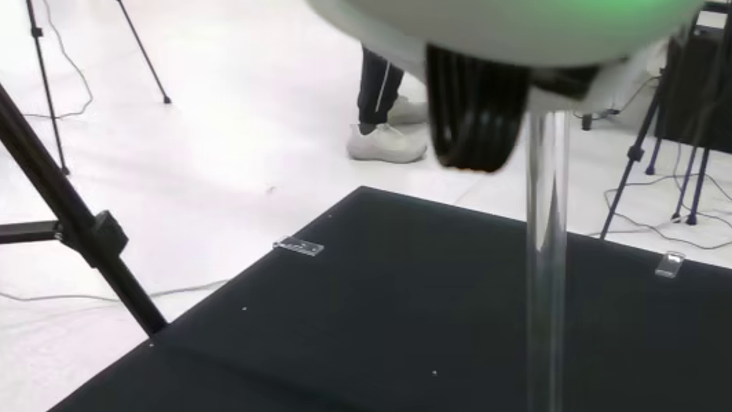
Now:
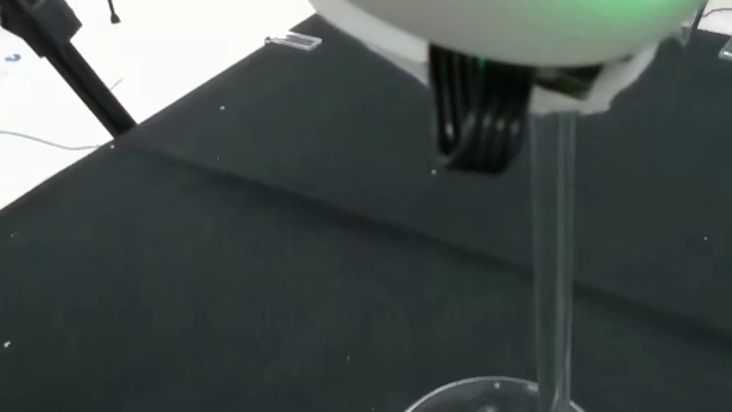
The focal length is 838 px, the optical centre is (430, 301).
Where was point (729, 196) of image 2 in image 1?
[676, 399]
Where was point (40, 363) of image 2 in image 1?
out of view
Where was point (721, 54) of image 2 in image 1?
[656, 272]
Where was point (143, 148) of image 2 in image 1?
[178, 346]
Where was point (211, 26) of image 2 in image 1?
[161, 183]
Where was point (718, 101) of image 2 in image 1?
[659, 313]
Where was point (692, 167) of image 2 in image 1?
[644, 372]
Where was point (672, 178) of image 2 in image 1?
[629, 382]
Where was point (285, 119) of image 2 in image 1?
[300, 320]
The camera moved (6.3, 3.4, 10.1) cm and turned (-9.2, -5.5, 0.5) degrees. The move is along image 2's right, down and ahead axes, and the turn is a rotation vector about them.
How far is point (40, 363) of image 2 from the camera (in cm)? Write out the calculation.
In image 1: out of view, so can't triangulate
Depth: about 43.1 cm
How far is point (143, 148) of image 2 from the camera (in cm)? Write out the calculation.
In image 1: (178, 346)
Lens distortion: small
Without the rotation = (178, 346) rotated by (9.2, 5.5, -0.5) degrees = (263, 213)
Shift in x = 263 - 143 = 120 px
Pixels from centre = 263 - 430 = -167 px
Depth = (focal length * move right - pixels from centre * move ahead) / shift = (838 * 6.3 - (-167) * 10.1) / 120 = (5279.4 - (-1686.7)) / 120 = 6966.1 / 120 = 58.1 cm
